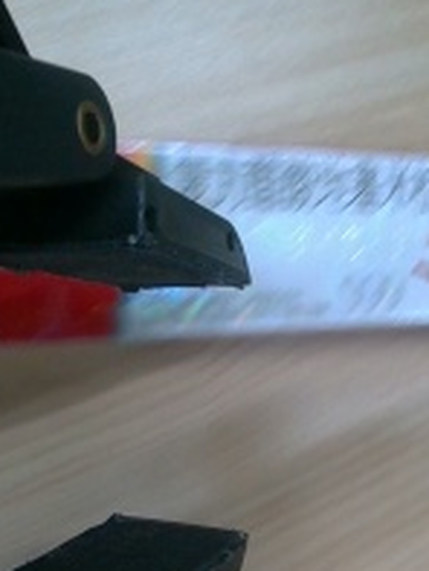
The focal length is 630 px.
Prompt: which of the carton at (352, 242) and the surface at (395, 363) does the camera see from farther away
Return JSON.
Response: {"result": "surface at (395, 363)"}

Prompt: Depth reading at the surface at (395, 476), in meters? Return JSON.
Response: {"result_m": 0.17}

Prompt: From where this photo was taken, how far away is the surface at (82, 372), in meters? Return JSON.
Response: {"result_m": 0.15}

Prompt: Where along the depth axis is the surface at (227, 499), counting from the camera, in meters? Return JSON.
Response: {"result_m": 0.16}

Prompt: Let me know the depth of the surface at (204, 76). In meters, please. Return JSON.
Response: {"result_m": 0.16}

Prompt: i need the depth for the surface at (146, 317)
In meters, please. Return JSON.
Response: {"result_m": 0.13}

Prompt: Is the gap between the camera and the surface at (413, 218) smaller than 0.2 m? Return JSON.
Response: {"result": true}

